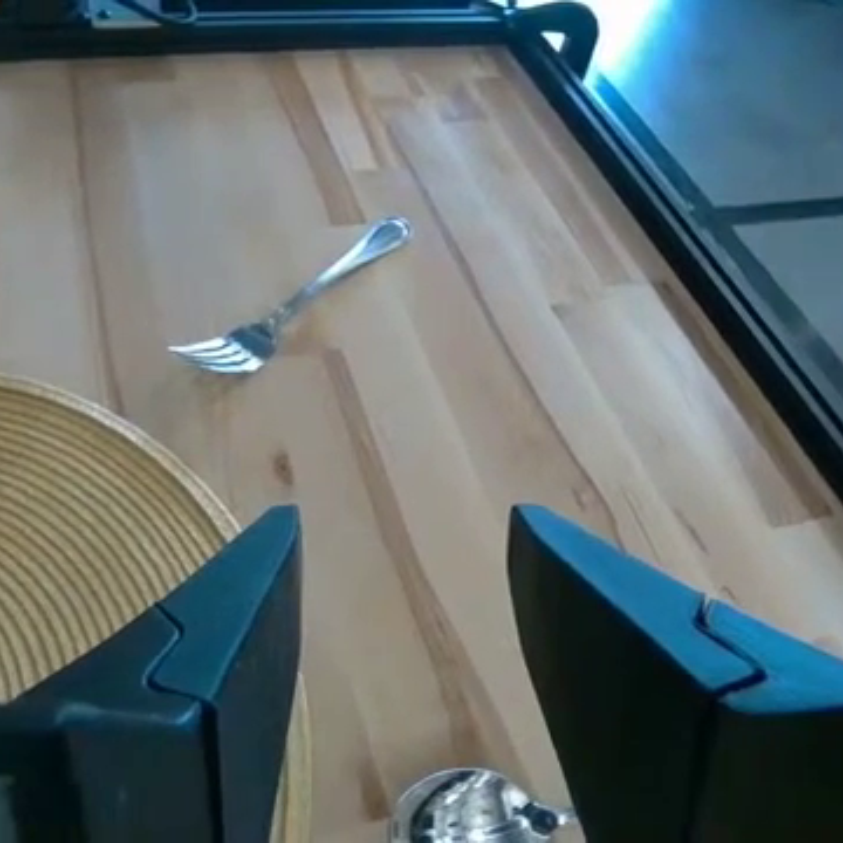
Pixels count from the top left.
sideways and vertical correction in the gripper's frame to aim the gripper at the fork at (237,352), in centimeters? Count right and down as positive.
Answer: (-6.7, 5.2)
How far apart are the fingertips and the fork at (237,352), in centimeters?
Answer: 30.0
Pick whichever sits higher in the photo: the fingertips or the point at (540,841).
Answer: the fingertips
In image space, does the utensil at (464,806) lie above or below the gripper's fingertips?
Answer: below
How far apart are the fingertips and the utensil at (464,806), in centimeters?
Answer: 20.1
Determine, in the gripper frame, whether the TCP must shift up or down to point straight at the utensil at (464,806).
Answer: down
